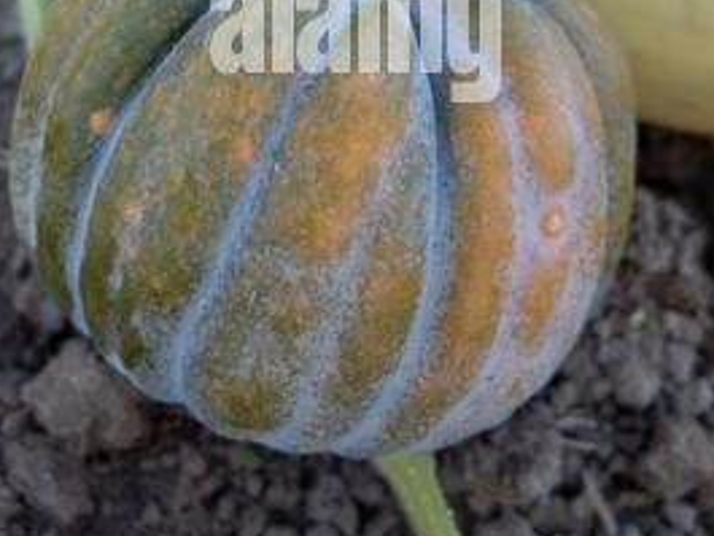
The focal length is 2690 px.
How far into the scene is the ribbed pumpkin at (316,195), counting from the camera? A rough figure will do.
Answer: 0.71 meters
